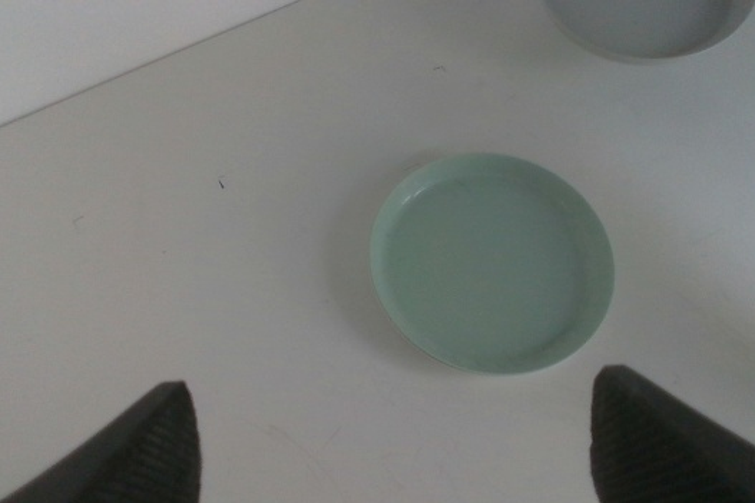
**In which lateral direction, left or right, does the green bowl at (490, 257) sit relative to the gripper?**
Going by the photo, right.

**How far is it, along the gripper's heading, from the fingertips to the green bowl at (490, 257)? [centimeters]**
About 39.0 centimeters, forward only.

